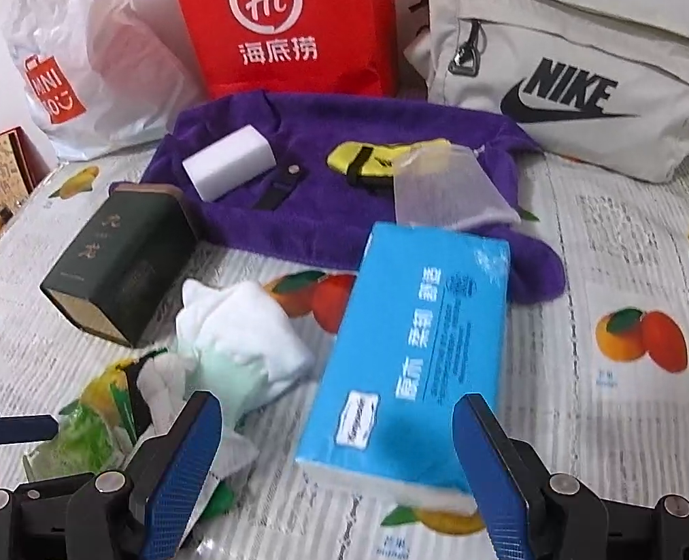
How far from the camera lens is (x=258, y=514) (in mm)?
205

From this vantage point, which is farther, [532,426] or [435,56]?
[435,56]

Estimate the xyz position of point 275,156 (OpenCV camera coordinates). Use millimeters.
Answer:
(-71, -128, 417)

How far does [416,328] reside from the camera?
207 mm

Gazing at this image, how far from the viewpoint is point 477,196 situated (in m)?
0.289

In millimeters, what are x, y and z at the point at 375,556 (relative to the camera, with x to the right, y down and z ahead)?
(17, 144, 184)

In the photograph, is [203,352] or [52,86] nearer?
[203,352]

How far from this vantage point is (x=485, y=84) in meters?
0.373

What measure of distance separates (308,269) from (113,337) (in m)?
0.163

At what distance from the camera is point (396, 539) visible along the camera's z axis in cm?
18.9

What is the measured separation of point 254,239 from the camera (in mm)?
328

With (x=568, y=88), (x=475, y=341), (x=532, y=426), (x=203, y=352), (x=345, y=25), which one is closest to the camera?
(x=475, y=341)

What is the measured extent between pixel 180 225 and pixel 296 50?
242 mm

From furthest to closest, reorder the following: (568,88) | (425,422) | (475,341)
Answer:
(568,88) → (475,341) → (425,422)

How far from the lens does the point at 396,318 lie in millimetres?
214

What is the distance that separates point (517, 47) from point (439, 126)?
0.119 metres

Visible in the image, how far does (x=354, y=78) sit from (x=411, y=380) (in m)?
0.357

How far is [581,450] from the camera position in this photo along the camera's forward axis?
205 millimetres

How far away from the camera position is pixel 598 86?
32.0cm

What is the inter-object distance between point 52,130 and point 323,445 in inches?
21.84

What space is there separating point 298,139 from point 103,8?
28.9 centimetres

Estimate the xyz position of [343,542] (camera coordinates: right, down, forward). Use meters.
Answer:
(0.000, 0.139, 0.191)

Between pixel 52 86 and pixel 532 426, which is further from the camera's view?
pixel 52 86
